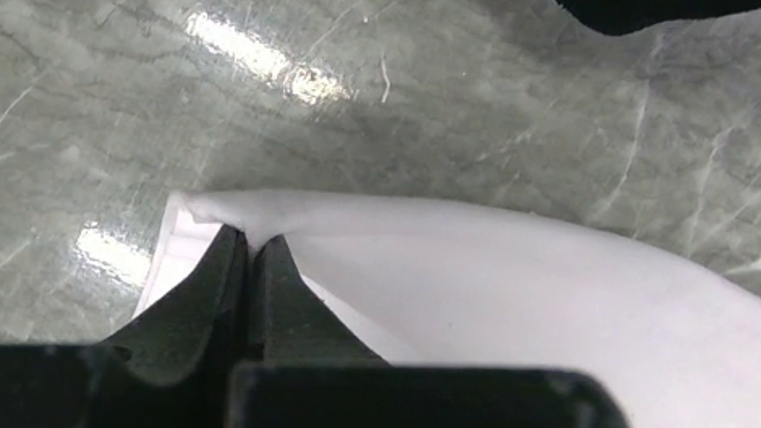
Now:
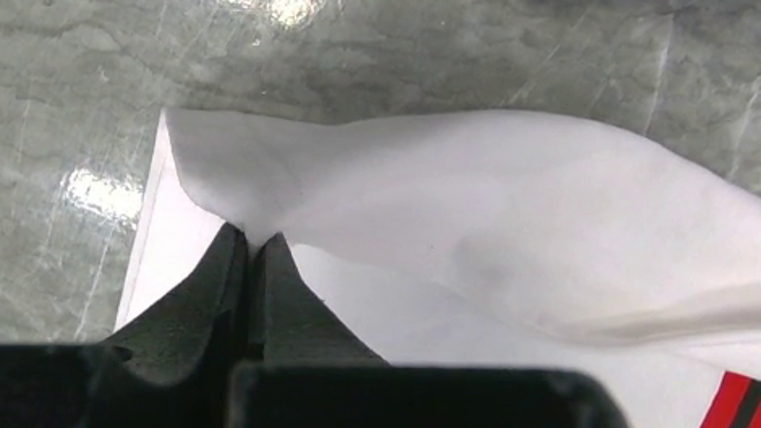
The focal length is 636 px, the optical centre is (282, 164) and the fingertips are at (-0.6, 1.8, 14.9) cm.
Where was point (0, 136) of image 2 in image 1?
[92, 141]
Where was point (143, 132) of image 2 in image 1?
[213, 144]
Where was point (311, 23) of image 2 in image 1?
[359, 66]
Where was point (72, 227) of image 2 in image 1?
[143, 222]
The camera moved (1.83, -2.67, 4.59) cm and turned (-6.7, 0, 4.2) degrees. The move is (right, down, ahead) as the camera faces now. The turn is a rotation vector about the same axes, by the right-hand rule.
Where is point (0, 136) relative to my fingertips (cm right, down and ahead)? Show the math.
In image 1: (92, 141)
Lens distortion: small
Corrected for the turn = (92, 141) rotated by (6.7, 0, -4.2) degrees = (86, 80)
Parallax in x = 86 - 0 = 86 px
Pixels from centre = 86 - 282 = -196 px
Depth = (focal length * move right - pixels from centre * move ahead) / parallax = (636 * 1.83 - (-196) * 4.59) / 86 = (1163.88 - (-899.64)) / 86 = 2063.52 / 86 = 24.0 cm
Right of the camera = (x - centre x) * depth / focal length = (0 - 282) * 24.0 / 636 = -10.6 cm
Down from the camera = (y - centre y) * depth / focal length = (136 - 164) * 24.0 / 636 = -1.1 cm
Offset = (right, down, depth) - fingertips = (-10.6, -1.1, 24.0) - (-0.6, 1.8, 14.9) = (-10.0, -2.9, 9.1) cm
Would the fingertips close on that exact spot? no
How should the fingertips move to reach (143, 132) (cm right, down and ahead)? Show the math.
In image 1: (213, 144)
Lens distortion: small
Corrected for the turn = (213, 144) rotated by (6.7, 0, -4.2) degrees = (208, 74)
Parallax in x = 208 - 143 = 65 px
Pixels from centre = 208 - 282 = -74 px
Depth = (focal length * move right - pixels from centre * move ahead) / parallax = (636 * 1.83 - (-74) * 4.59) / 65 = (1163.88 - (-339.66)) / 65 = 1503.54 / 65 = 23.1 cm
Right of the camera = (x - centre x) * depth / focal length = (143 - 282) * 23.1 / 636 = -5.0 cm
Down from the camera = (y - centre y) * depth / focal length = (132 - 164) * 23.1 / 636 = -1.2 cm
Offset = (right, down, depth) - fingertips = (-5.0, -1.2, 23.1) - (-0.6, 1.8, 14.9) = (-4.4, -3.0, 8.2) cm
Would the fingertips close on that exact spot? no
